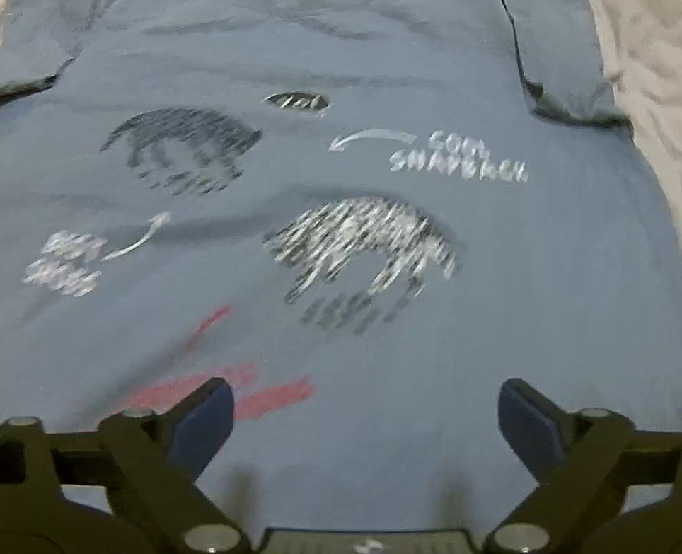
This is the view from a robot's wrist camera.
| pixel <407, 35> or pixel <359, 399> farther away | pixel <407, 35> |
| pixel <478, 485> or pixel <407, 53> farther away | pixel <407, 53> |
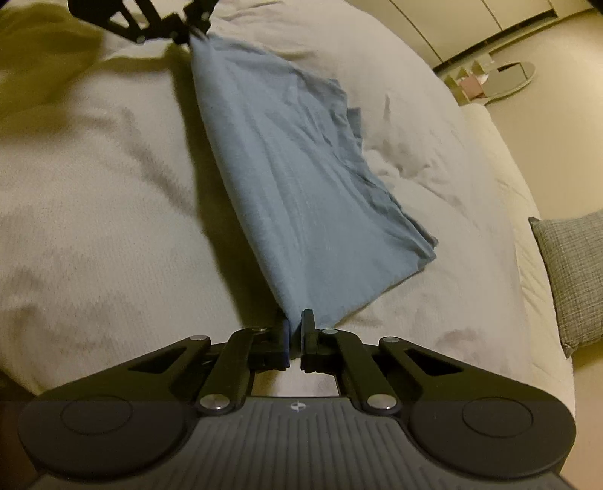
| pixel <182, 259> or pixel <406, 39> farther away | pixel <406, 39> |
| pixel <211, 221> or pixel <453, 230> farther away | pixel <453, 230> |
